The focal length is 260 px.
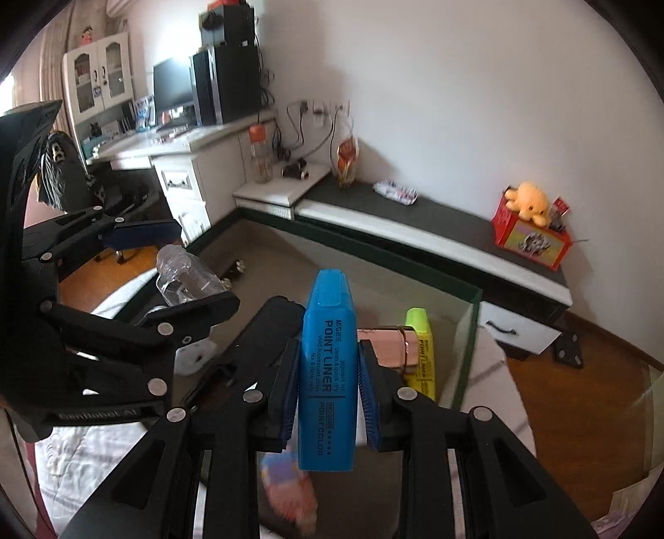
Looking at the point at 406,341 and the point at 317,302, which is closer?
the point at 317,302

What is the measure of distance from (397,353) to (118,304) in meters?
0.330

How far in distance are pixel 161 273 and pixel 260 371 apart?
10.8 centimetres

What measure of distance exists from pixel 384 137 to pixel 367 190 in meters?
0.258

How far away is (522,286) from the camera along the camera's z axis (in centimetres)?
71.8

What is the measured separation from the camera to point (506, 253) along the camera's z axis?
2.650ft

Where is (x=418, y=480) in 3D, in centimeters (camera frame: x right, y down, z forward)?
(2.0, 4.4, 4.1)

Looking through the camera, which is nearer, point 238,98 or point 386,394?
point 386,394

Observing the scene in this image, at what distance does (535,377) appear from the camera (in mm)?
852

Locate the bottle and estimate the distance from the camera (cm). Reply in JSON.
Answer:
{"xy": [187, 278], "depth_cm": 13.0}

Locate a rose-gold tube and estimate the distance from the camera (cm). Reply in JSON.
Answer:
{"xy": [384, 346], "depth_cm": 17.7}

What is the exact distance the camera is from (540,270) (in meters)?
0.751

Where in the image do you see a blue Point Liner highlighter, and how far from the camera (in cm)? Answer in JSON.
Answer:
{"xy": [330, 365], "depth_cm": 10.1}

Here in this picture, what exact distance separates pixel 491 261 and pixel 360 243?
77.7 centimetres

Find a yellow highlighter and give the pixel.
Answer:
(421, 353)

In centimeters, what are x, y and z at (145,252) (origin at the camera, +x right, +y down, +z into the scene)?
(-123.9, -21.6, 141.6)

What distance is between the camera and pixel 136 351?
7.7cm

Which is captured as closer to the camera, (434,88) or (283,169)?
(434,88)

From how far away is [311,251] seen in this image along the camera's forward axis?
274 mm

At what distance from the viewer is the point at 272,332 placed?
218 millimetres

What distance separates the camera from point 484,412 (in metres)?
0.060
